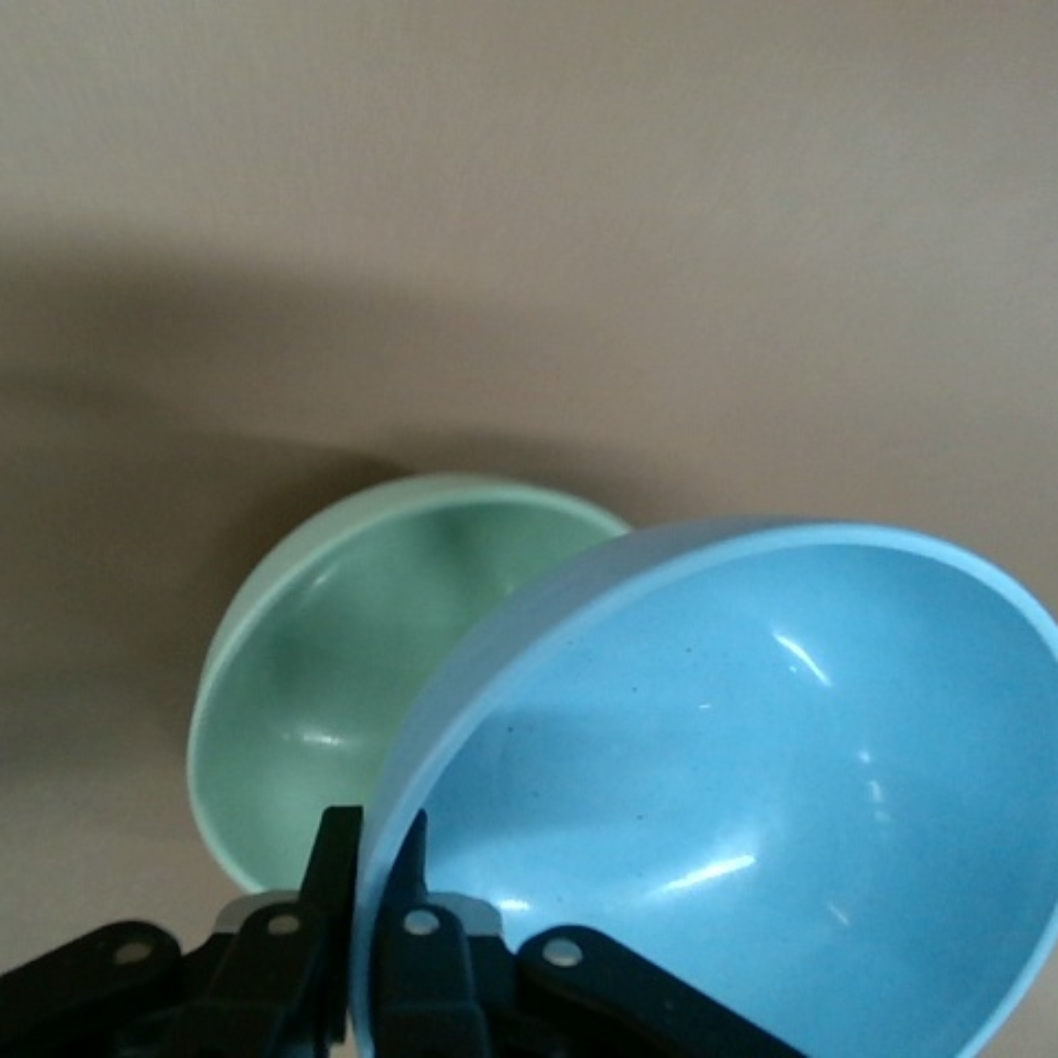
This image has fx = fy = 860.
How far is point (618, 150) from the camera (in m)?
0.218
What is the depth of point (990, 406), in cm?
29.3
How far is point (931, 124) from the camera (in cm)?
24.1
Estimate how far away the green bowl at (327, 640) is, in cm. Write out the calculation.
Real size ~ 10.8 cm
Edge pixels: (194, 814), (505, 480)
Size in the image = sqrt((505 - 194)**2 + (814 - 480)**2) = 456 px
Distance from the camera = focal length * real size / size in the image = 860 * 10.8 / 456 = 20.4 cm
